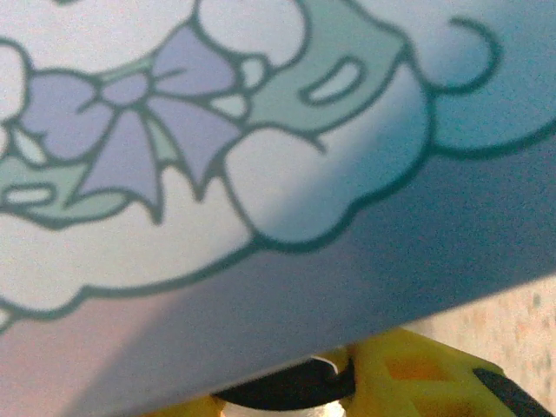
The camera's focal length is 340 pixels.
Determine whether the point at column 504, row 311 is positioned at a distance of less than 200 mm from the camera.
yes
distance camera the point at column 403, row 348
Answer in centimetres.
Estimated at 6.9 cm.
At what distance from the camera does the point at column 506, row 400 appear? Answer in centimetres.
5.3 cm.
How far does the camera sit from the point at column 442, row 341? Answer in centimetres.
Close to 9.5 cm.
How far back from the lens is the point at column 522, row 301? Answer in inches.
Roughly 3.7 in from the viewpoint.
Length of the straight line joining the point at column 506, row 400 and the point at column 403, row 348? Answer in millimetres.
Looks like 19 mm.
